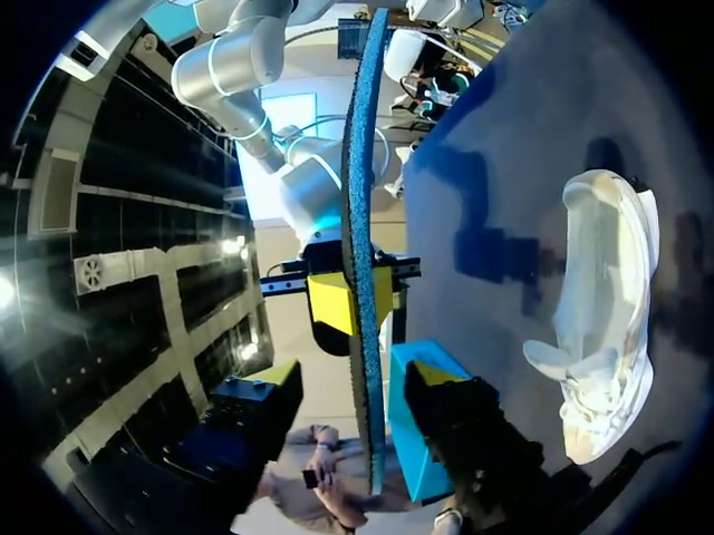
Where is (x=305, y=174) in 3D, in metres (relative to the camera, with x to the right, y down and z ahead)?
(-0.073, -0.143, 0.316)

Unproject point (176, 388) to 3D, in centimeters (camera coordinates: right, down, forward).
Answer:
(-357.8, 232.1, 329.6)

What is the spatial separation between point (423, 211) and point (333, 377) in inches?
87.51

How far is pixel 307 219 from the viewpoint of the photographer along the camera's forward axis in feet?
1.106

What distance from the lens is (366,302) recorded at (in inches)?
2.74

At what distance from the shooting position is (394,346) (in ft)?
2.215

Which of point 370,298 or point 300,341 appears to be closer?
point 370,298

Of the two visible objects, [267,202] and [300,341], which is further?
[300,341]

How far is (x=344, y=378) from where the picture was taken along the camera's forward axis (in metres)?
2.430

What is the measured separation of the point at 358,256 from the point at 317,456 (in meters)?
0.907

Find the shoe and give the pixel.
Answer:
(602, 301)

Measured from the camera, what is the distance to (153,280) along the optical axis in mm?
3124

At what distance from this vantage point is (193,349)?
408.0 cm

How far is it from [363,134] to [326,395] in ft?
8.572

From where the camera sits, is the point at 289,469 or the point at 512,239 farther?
the point at 289,469

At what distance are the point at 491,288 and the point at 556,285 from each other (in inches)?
6.49

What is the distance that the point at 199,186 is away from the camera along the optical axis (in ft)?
14.186

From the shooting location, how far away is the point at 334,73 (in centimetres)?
171.8

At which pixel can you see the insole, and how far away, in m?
[360,167], 0.065 m
